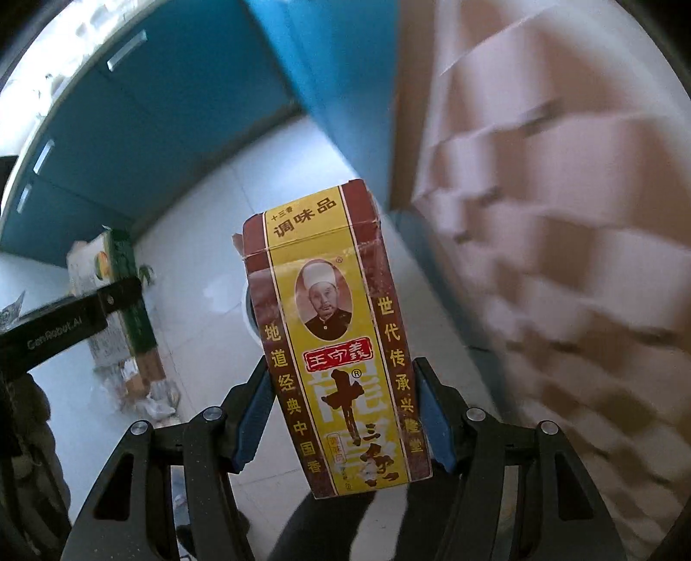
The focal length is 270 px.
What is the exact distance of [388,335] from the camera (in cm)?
9.9

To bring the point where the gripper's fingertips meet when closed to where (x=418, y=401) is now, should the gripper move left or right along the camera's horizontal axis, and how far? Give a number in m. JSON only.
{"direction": "right", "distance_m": 0.029}

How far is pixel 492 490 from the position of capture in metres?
0.041

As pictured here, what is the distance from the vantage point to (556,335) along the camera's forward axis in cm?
14.4

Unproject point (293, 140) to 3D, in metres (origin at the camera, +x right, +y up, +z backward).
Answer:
(-0.195, 0.581, -0.897)

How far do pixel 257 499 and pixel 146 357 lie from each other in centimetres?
70.2

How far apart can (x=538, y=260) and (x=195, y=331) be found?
101.0cm

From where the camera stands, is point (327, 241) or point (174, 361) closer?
point (327, 241)

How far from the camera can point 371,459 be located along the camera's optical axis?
0.096 metres

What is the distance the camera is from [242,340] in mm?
831

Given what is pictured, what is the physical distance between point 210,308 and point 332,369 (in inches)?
35.64

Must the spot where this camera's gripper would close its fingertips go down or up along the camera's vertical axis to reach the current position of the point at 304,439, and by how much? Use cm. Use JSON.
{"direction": "down", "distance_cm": 2.6}

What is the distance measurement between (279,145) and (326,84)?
0.563 m

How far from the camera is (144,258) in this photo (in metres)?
0.969

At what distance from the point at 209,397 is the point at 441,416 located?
3.217 ft

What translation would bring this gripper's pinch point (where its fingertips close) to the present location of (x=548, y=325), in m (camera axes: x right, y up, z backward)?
(0.150, 0.011, -0.023)

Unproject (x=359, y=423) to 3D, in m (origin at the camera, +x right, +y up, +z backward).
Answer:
(0.007, -0.053, -0.097)

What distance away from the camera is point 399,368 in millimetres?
98

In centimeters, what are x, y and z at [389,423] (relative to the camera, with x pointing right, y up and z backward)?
(1.8, -5.4, -9.6)

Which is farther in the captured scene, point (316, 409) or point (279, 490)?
point (279, 490)

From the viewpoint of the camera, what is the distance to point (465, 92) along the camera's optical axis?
0.391ft

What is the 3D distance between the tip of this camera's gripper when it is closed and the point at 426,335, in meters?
0.655

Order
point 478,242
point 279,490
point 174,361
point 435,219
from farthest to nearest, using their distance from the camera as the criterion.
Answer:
point 174,361, point 279,490, point 435,219, point 478,242

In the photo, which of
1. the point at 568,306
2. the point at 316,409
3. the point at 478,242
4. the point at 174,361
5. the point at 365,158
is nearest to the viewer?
the point at 316,409

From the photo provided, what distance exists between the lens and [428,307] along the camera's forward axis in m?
0.742

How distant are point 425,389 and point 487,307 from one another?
0.673 feet

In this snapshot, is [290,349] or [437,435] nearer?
[437,435]
